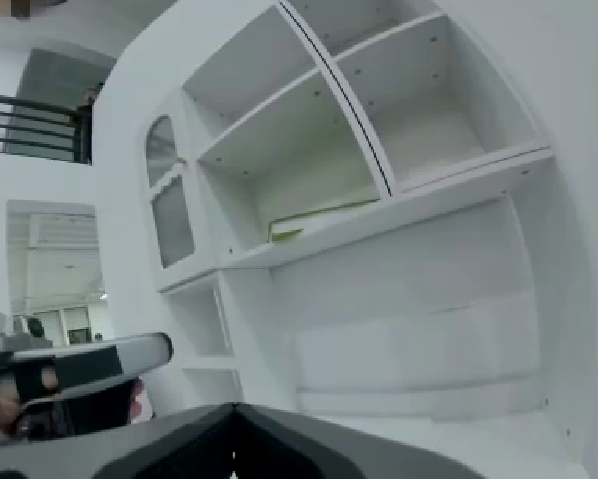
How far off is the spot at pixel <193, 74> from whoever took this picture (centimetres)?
68.2 centimetres
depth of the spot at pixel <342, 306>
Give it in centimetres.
67.2 centimetres
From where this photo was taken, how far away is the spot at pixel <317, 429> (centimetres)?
7.3 centimetres
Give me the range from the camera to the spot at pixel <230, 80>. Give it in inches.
30.1 inches
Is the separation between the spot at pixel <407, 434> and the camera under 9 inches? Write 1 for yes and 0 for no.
0
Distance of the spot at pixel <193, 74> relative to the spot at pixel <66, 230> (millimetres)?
2914 millimetres
